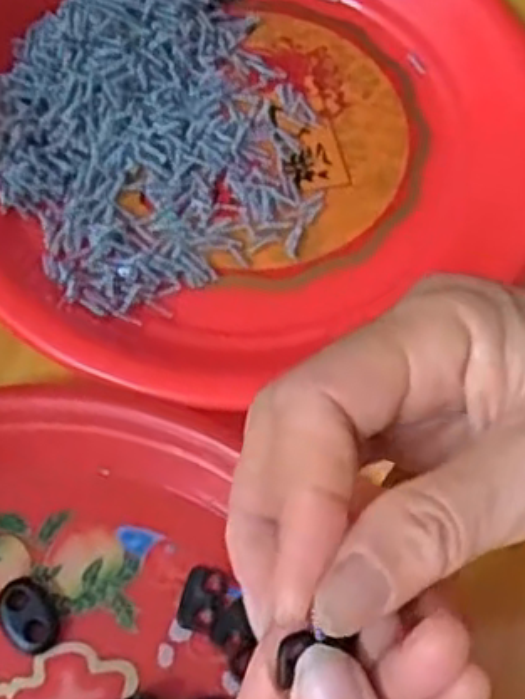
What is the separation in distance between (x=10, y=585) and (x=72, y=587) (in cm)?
1.8

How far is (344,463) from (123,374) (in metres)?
0.12

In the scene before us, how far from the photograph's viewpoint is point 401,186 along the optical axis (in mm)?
368

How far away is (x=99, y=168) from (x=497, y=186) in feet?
0.49

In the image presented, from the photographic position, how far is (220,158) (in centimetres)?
36.4

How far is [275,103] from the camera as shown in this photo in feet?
1.25

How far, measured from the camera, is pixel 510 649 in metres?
0.32

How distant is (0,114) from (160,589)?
0.18m

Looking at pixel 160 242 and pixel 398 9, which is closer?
pixel 160 242

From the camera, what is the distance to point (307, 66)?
390 millimetres

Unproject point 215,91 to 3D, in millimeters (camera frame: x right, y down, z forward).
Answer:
(-19, -102, 376)

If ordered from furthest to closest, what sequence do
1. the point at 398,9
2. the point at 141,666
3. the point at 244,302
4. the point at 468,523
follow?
the point at 398,9 → the point at 244,302 → the point at 141,666 → the point at 468,523

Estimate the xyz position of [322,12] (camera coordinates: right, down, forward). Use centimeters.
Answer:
(2.6, -14.4, 40.4)

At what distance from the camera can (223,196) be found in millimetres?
360

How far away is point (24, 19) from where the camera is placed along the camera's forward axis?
0.38 m

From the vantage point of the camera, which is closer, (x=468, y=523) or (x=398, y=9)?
(x=468, y=523)

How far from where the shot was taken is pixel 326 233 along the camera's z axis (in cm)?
35.9

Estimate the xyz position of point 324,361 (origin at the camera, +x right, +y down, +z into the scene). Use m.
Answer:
(0.014, 0.002, 0.216)

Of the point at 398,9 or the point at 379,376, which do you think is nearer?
the point at 379,376

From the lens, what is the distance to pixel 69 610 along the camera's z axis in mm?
307

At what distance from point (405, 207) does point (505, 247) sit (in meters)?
0.04

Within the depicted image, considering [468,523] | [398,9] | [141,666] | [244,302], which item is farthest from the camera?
[398,9]
